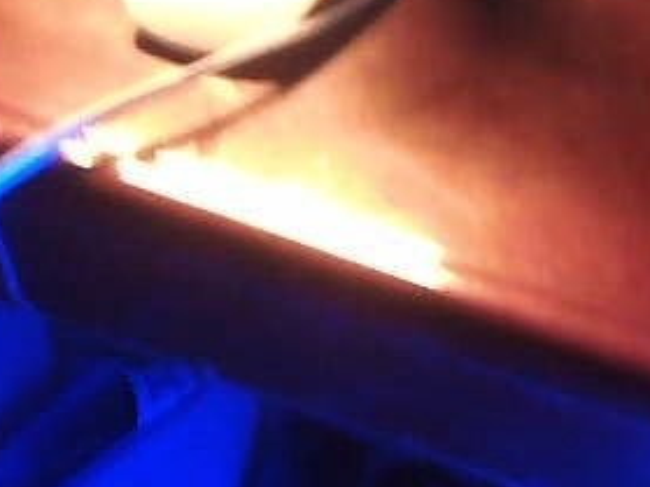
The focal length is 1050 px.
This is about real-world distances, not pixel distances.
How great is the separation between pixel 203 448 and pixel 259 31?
0.97 m

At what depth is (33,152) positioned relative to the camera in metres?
0.30

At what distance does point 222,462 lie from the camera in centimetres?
123.3

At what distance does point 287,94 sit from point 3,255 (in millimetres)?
94

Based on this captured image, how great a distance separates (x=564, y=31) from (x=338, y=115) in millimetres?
94

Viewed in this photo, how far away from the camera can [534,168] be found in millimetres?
303

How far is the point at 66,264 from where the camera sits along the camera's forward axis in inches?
12.69

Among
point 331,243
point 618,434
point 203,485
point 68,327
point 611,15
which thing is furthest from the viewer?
point 203,485

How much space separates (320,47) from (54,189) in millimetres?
95

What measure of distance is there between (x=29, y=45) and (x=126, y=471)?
3.120ft

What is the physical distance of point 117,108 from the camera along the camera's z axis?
309 millimetres

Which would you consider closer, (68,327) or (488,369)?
(488,369)

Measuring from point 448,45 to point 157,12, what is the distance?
90 mm

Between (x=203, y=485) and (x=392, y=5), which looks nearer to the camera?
(x=392, y=5)

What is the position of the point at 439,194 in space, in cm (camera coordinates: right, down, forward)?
(3.1, -1.4, 29.3)

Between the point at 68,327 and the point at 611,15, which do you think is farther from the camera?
the point at 611,15

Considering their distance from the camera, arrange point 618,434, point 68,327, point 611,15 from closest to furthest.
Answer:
1. point 618,434
2. point 68,327
3. point 611,15

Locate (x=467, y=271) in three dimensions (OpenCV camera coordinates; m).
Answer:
(0.036, 0.007, 0.271)

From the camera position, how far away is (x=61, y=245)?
318mm

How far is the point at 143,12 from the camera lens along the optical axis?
1.131ft

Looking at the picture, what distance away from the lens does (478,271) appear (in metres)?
0.27

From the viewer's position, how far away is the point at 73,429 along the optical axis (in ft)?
3.99

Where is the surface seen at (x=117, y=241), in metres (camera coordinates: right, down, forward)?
(-0.056, 0.000, 0.307)
